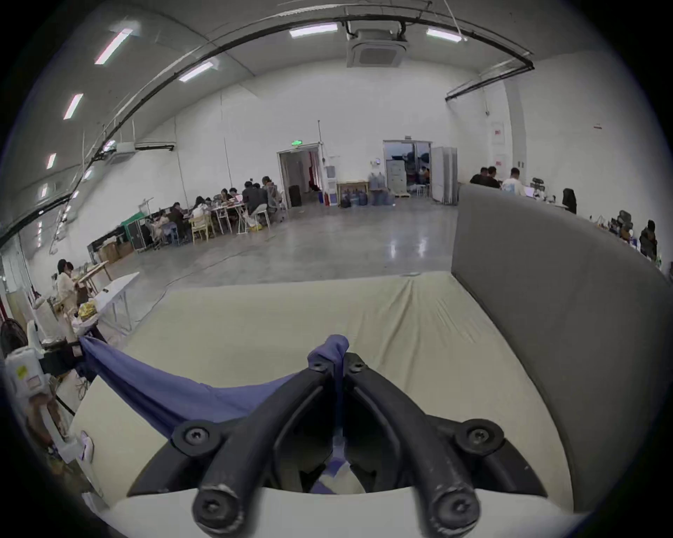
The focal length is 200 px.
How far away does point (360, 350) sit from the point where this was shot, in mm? Its depth is about 653 mm.
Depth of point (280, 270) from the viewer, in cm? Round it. 260 cm from the camera.
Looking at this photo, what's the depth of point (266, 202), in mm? Estimated at 4500 mm.
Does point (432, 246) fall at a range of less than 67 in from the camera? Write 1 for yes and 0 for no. 0
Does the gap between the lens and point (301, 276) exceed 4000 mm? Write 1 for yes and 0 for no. 0
